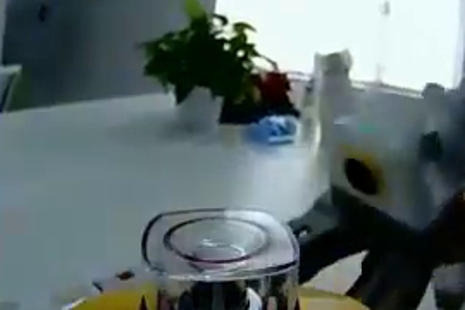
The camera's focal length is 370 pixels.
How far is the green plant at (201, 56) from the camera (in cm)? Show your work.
Real size ≈ 31.6 cm
Edges: (159, 36), (255, 82)
Apparent size = √((255 - 159)² + (82 - 36)²) = 106 px
Distance = focal length × real size / apparent size = 370 × 31.6 / 106 = 110.3 cm
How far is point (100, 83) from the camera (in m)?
2.80
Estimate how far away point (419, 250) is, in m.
0.17
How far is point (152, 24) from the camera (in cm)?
256.1
